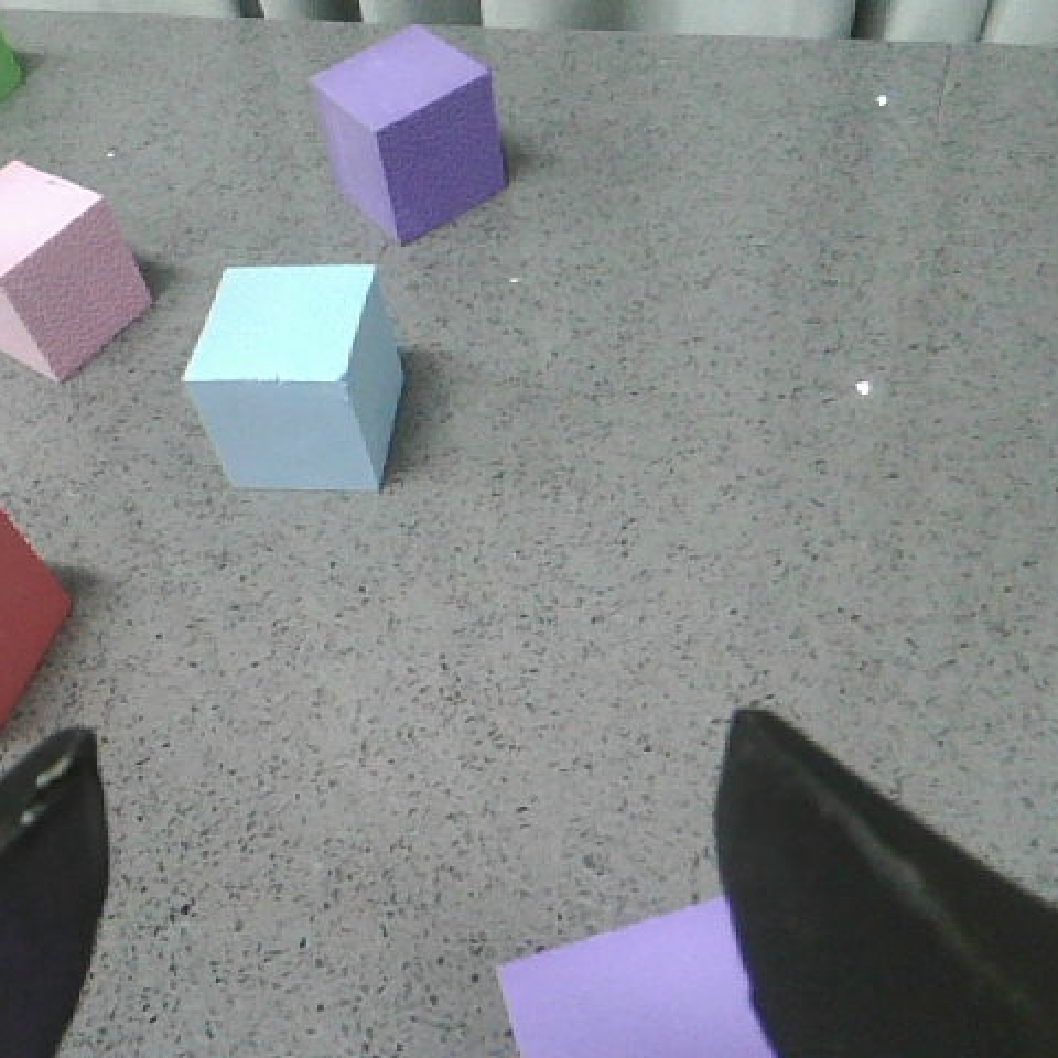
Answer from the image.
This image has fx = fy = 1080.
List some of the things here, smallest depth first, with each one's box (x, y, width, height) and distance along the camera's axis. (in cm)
1. light purple cube: [498, 899, 276, 159]; 23.1 cm
2. light blue cube: [185, 264, 218, 228]; 36.6 cm
3. light purple cube: [311, 26, 196, 216]; 46.1 cm

